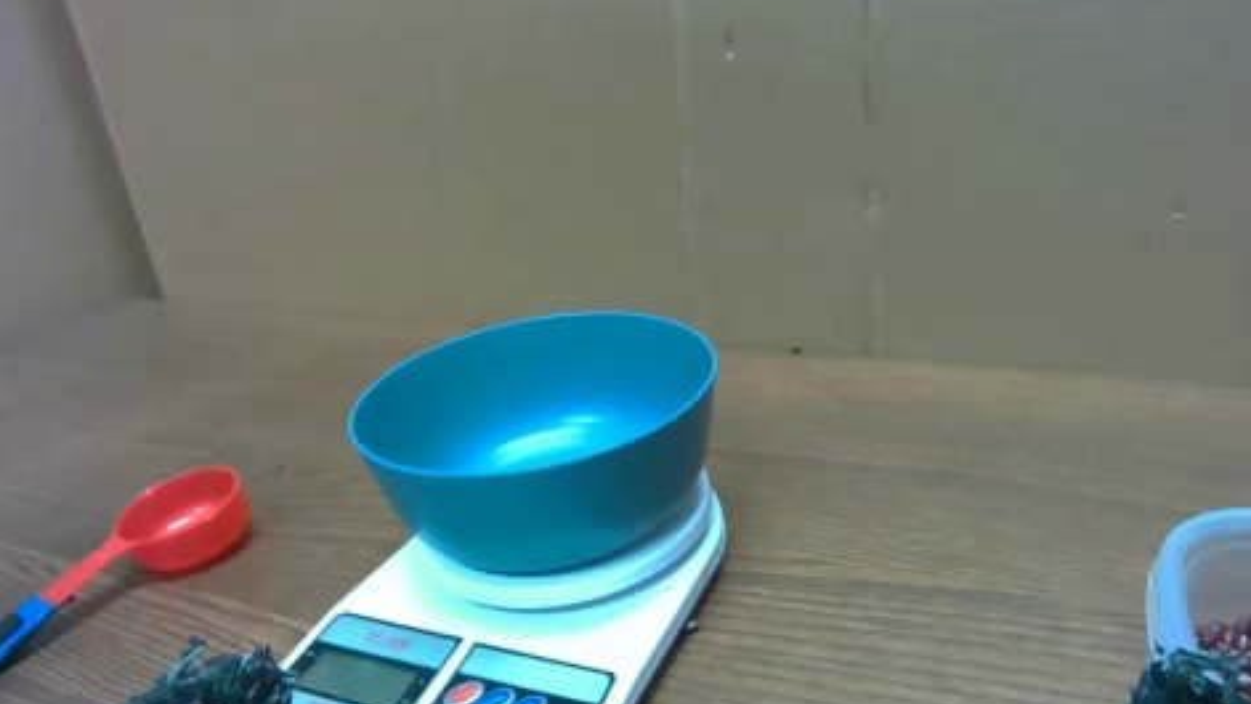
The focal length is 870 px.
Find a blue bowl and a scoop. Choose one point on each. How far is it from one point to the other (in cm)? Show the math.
Blue bowl: pixel (527, 431), depth ≈ 47.0 cm
Scoop: pixel (179, 527), depth ≈ 45.5 cm
Difference in the image plane ≈ 18.9 cm
Depth difference = 47.0 - 45.5 = 1.5 cm
Distance = sqrt(difference in the image plane^2 + depth difference^2) = sqrt(18.9^2 + 1.5^2) = 19.0 cm
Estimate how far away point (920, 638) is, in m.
0.370
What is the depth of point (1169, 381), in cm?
57.1
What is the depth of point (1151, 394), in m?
0.557
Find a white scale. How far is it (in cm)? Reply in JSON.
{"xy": [474, 673], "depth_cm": 34.6}
